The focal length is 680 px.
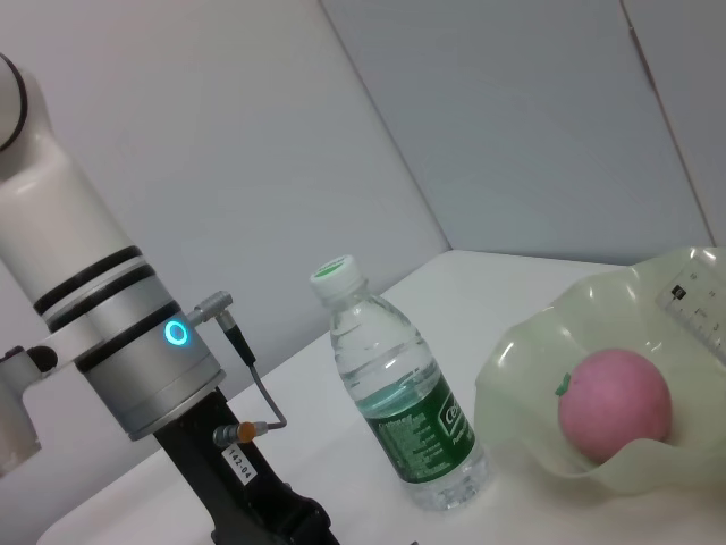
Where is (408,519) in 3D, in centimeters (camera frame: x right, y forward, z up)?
(2.6, 46.9, -16.6)

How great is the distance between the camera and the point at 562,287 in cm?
66.6

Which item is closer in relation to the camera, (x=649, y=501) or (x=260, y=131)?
(x=649, y=501)

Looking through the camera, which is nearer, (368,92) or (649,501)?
(649,501)

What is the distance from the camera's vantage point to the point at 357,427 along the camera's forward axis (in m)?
0.62

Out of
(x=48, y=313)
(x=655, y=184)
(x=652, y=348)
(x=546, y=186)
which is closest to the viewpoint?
(x=48, y=313)

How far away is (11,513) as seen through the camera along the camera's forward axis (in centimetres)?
76.3

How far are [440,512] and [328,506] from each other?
0.352 ft

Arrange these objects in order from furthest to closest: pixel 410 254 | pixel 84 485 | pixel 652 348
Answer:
pixel 410 254 > pixel 84 485 > pixel 652 348

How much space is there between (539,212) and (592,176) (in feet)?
0.33

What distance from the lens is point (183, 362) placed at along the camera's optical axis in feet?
1.23

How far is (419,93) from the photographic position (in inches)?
30.64

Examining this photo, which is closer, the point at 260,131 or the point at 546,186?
the point at 546,186

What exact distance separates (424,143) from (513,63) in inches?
8.49

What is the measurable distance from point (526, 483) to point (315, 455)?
22.2 cm

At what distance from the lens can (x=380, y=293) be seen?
0.92 meters

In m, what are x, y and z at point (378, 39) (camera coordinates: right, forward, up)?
(0.008, 0.781, 0.266)

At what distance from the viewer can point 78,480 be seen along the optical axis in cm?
79.0

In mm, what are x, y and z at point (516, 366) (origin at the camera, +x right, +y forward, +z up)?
(106, 498, -66)

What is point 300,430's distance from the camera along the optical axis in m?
0.67

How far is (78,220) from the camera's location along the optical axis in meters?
0.36

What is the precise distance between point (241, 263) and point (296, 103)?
20.8cm

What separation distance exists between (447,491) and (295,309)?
0.47 m
